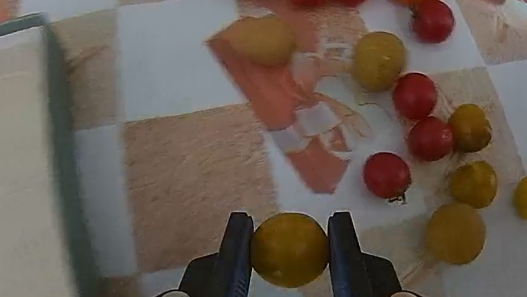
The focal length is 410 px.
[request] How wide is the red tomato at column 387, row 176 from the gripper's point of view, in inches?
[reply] ~0.8in.
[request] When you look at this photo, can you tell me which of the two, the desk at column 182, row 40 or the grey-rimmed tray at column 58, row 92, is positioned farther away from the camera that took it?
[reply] The desk.
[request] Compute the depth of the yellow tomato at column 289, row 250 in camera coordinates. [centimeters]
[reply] ~11.2cm.
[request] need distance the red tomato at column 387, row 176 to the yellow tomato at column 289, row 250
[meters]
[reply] ~0.068m.
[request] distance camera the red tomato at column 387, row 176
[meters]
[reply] ~0.164m.
